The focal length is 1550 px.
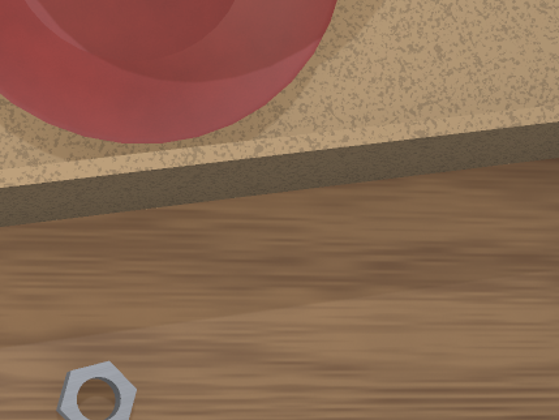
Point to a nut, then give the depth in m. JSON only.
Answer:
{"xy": [119, 389], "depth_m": 0.717}

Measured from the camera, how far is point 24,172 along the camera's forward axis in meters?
0.617

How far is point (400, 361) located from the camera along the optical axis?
2.533 ft

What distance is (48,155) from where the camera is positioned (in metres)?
0.739

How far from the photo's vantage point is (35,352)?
72.6 cm

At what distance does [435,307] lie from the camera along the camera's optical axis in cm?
78.1

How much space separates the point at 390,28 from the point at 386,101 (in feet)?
0.126

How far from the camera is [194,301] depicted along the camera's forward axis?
750mm

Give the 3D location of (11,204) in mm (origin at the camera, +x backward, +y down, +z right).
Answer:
(-663, -3, -116)

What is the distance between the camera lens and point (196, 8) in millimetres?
766

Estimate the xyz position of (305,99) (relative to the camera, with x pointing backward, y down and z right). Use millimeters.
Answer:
(-777, -55, 13)

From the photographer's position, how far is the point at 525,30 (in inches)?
32.04
